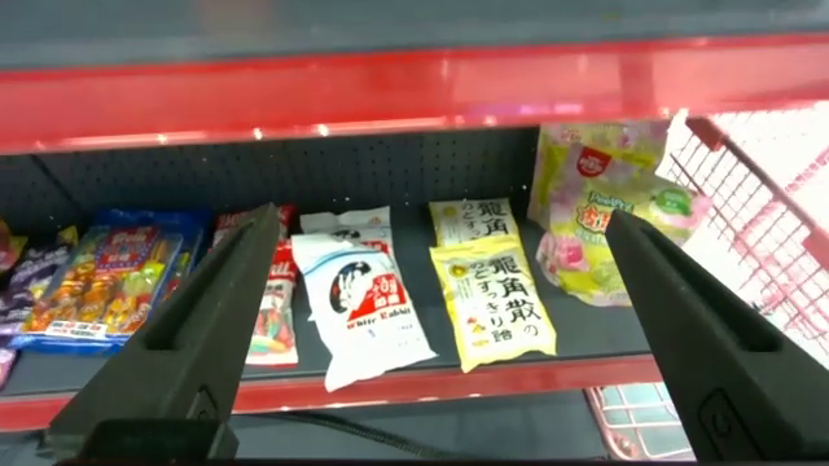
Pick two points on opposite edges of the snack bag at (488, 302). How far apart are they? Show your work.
True span ≈ 11.7 cm
Opposite edges: (449, 313), (535, 290)
Span in the image = sqrt((535 - 449)^2 + (313 - 290)^2) = 89 px
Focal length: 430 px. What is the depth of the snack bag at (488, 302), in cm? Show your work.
Distance from the camera = focal length * true span / span in the image = 430 * 11.7 / 89 = 56.5 cm
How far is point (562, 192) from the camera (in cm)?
51.5
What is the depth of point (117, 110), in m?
0.217
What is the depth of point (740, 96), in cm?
23.8
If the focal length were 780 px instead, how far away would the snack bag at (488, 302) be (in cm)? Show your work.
Distance from the camera = focal length * true span / span in the image = 780 * 11.7 / 89 = 102.5 cm
